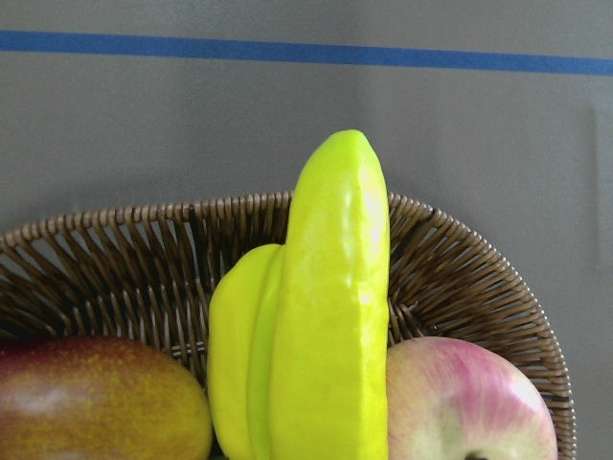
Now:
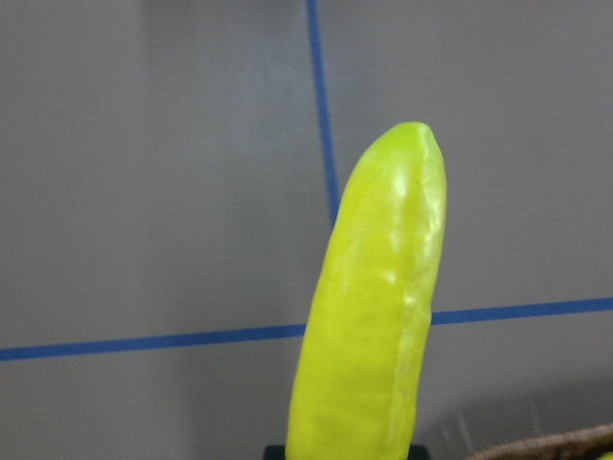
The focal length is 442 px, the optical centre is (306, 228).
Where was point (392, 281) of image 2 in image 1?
moved
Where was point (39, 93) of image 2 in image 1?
out of view
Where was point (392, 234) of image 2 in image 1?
moved
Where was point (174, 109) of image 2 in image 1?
out of view
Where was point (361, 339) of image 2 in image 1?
moved
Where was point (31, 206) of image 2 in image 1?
out of view
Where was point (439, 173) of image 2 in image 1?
moved
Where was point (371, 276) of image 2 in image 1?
moved
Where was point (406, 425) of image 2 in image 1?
moved
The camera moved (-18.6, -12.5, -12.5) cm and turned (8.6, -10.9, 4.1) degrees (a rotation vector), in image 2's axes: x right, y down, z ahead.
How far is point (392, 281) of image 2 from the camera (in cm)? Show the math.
In image 1: it moved, so can't triangulate
Depth ≈ 13.4 cm
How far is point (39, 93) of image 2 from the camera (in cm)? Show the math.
In image 1: out of view, so can't triangulate
Depth ≈ 42.3 cm
